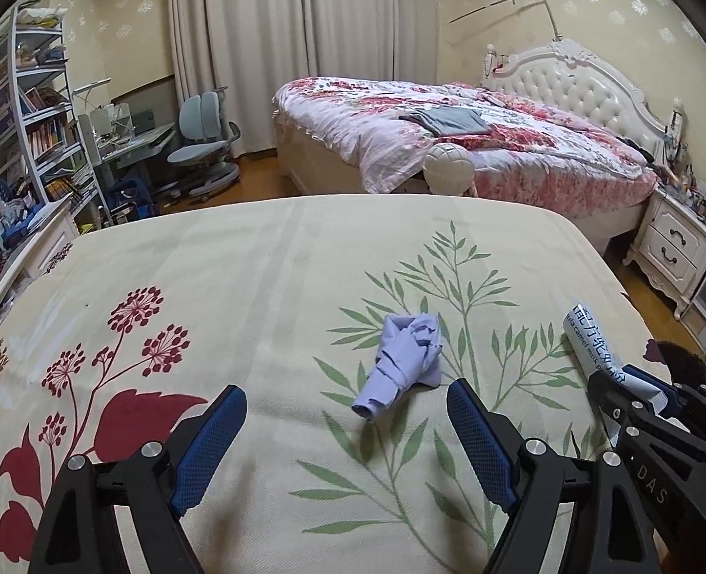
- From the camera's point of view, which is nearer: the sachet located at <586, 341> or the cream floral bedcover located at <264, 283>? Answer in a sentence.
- The sachet is nearer.
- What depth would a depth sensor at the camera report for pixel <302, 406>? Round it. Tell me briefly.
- 14 cm from the camera.
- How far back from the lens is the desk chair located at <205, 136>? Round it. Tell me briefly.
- Somewhere near 192 cm.
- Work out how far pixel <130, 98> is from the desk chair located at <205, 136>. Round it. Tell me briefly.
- Close to 95 cm.
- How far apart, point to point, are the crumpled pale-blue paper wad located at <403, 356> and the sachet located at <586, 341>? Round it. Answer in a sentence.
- They're about 12 cm apart.
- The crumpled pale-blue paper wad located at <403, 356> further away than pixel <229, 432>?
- yep
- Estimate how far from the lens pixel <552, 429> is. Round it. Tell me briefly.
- Approximately 12 cm.
